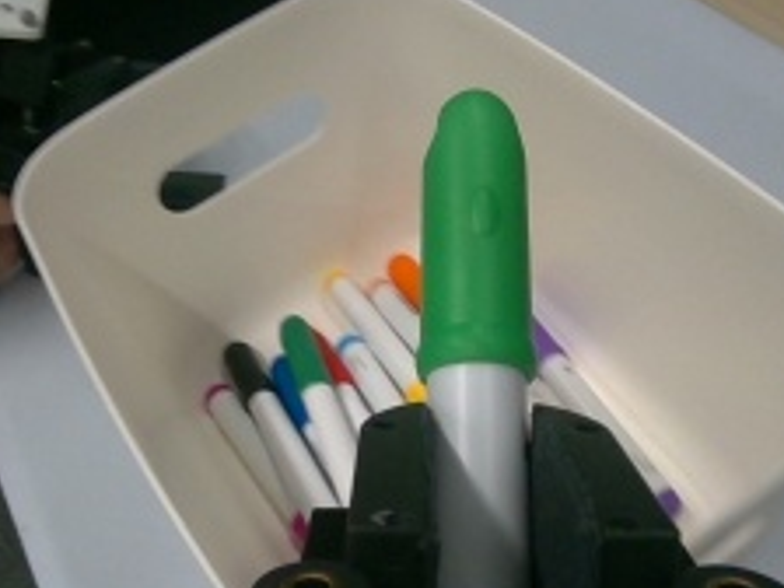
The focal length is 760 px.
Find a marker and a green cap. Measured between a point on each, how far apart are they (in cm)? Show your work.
Marker: at (295, 334), depth ≈ 36.0 cm
Green cap: at (477, 250), depth ≈ 11.0 cm
Offset across the image ≈ 6.2 cm
Depth offset = 36.0 − 11.0 = 25.0 cm
Total distance = √(offset across the image² + depth offset²) = √(6.2² + 25.0²) = 25.8 cm
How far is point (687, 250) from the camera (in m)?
0.253
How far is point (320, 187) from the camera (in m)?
0.359
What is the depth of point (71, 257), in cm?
28.5
